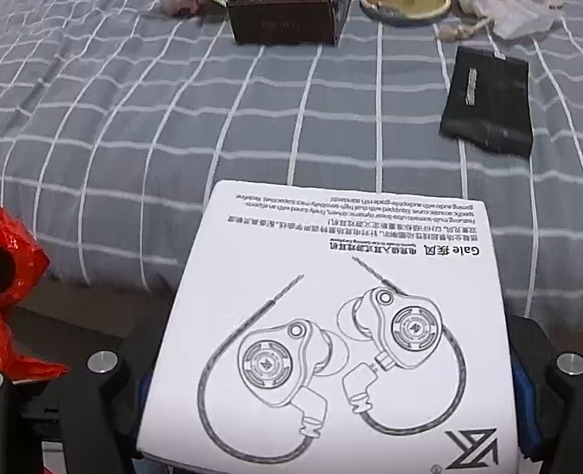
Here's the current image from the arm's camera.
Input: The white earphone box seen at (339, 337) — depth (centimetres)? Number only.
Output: 7.9
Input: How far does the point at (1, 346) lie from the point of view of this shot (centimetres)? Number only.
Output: 11.9
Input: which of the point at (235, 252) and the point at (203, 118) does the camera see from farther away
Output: point at (203, 118)
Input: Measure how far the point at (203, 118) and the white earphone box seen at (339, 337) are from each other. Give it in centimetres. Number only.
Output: 22.6
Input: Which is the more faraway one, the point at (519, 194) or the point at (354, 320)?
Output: point at (519, 194)
